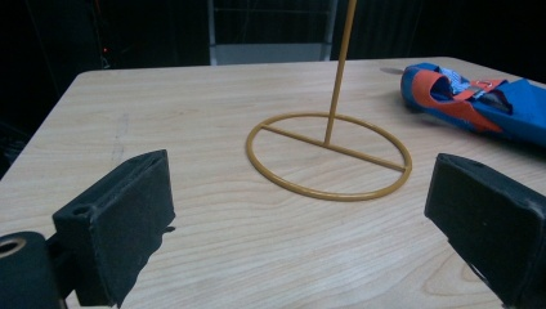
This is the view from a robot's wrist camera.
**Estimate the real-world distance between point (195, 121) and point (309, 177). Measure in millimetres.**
Around 155 millimetres.

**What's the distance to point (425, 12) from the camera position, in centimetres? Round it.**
139 centimetres from the camera.

